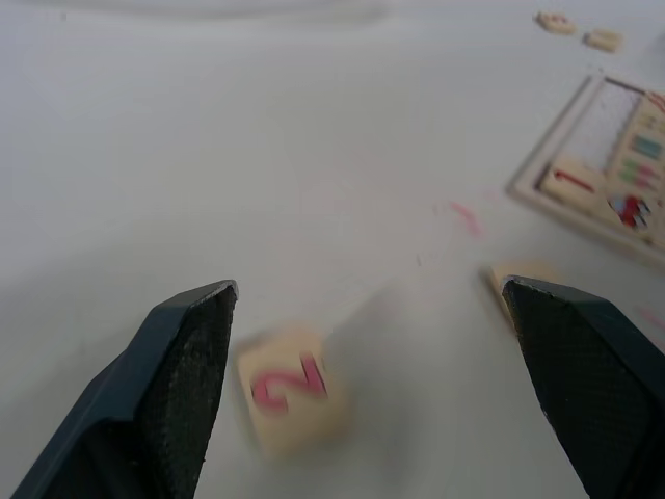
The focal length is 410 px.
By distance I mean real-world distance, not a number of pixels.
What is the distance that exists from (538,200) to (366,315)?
0.117 metres

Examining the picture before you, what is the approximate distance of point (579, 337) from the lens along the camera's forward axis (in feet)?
0.242

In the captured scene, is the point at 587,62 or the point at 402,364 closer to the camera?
the point at 402,364

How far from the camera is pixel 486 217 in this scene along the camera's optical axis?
0.193 metres

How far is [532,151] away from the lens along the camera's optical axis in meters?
0.238

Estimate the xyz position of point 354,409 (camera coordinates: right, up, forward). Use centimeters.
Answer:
(0.7, -4.9, 12.4)

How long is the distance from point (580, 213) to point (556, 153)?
0.051 metres

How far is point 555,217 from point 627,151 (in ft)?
0.287

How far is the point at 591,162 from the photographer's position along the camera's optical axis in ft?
0.745

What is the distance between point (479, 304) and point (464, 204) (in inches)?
2.32

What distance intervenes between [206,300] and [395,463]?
7.3 centimetres

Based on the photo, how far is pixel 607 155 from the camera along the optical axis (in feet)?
0.773

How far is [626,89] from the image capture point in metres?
0.307

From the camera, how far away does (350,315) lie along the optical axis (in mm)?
147

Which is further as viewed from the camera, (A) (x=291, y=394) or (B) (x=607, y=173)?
(B) (x=607, y=173)

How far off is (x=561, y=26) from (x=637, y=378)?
432 mm

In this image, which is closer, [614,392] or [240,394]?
[614,392]

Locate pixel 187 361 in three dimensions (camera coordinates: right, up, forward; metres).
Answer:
(-0.025, -0.020, 0.070)

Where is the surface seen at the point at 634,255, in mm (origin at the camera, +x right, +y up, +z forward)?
(139, -4, 187)

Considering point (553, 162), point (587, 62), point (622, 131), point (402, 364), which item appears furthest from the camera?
point (587, 62)

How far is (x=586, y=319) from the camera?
7.2 centimetres

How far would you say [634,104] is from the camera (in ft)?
0.946

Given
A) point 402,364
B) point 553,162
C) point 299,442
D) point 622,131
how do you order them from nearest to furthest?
point 299,442 → point 402,364 → point 553,162 → point 622,131
